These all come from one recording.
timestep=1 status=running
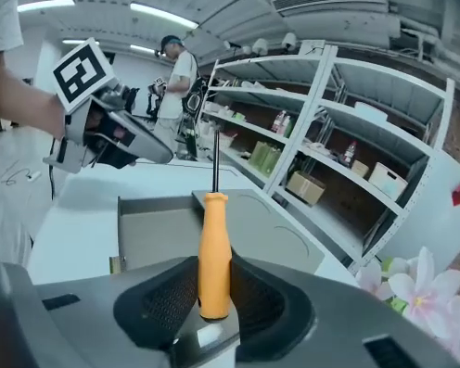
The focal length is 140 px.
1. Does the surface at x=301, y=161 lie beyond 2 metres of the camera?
no
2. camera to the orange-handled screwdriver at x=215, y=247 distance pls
0.10 metres
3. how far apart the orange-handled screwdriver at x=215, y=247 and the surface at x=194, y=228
0.15 metres
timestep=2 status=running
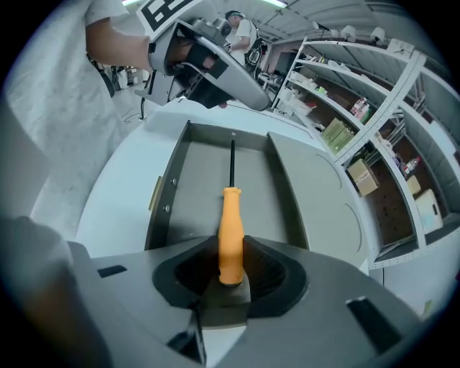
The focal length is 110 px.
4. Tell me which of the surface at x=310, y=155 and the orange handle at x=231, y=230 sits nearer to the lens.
the orange handle at x=231, y=230
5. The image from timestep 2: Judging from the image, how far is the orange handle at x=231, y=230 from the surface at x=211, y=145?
0.15 metres
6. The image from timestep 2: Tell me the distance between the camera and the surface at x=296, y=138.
0.31 metres
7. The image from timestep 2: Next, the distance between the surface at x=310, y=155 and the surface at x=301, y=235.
0.15 metres
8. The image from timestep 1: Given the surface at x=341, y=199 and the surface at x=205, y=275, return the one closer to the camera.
the surface at x=205, y=275
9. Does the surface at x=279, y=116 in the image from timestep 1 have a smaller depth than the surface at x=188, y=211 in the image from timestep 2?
no
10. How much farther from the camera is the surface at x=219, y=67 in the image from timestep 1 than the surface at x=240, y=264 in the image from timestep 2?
1.86 metres
